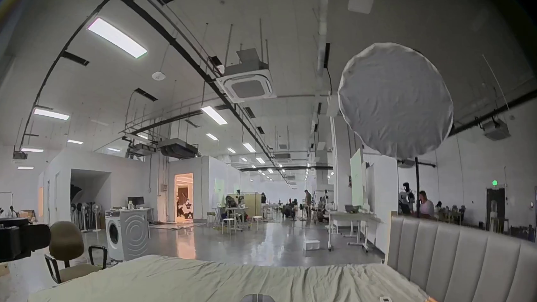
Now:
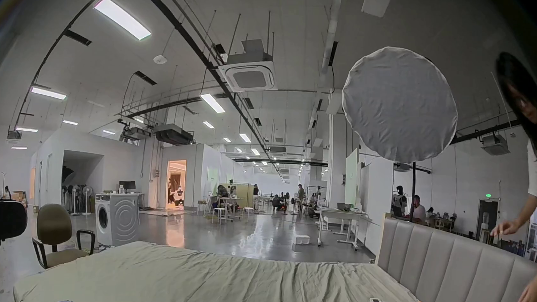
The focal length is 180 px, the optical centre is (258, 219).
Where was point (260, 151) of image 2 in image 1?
[265, 159]
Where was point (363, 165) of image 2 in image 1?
[368, 164]
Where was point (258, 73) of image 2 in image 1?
[255, 82]
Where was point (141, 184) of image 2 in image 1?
[150, 199]
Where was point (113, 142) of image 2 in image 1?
[119, 159]
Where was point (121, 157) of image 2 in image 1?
[128, 173]
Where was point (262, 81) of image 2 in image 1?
[260, 89]
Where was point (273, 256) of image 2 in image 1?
[285, 263]
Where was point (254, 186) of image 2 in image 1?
[262, 194]
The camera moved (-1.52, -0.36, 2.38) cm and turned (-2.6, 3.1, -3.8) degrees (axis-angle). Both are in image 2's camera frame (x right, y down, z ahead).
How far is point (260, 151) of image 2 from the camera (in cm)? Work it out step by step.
Match in image 1: (265, 159)
Lens distortion: small
With the camera's turn undone = (265, 159) rotated by (2.6, -3.1, 3.8) degrees = (260, 150)
Disparity in y = 150 - 151 = -1 px, too small to triangulate
Depth ≈ 814.8 cm
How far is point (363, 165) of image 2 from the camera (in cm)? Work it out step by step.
Match in image 1: (368, 164)
Lens distortion: too large to triangulate
Depth ≈ 395.8 cm
